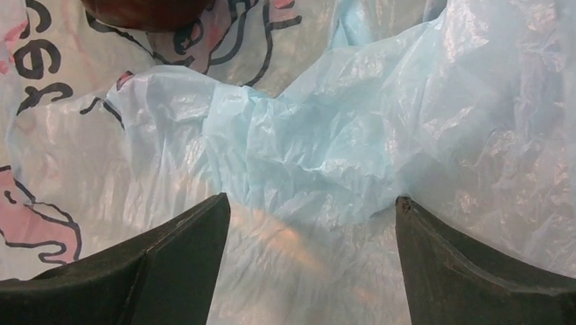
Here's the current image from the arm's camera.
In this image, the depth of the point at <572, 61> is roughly 147 millimetres.
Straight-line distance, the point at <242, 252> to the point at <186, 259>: 90 millimetres.
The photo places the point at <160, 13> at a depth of 204 millimetres.
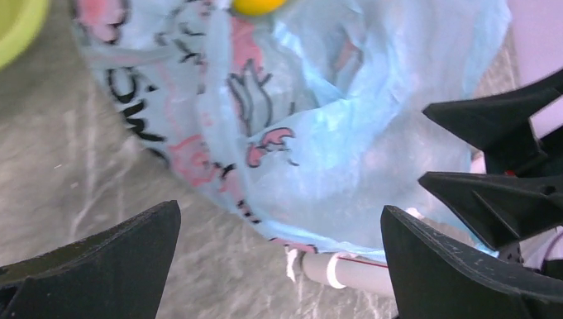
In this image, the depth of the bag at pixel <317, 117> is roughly 301 millimetres.
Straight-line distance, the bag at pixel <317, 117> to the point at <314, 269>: 137 millimetres.
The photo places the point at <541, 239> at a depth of 669 millimetres.
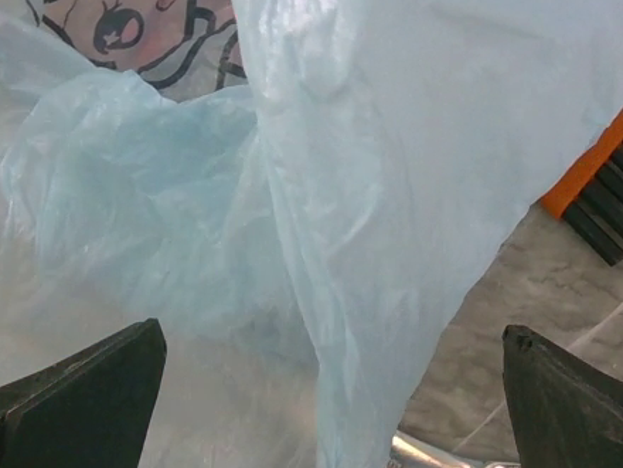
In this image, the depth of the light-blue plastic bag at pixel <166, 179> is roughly 178 millimetres.
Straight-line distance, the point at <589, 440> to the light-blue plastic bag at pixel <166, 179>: 129 millimetres.
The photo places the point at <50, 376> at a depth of 109 millimetres.
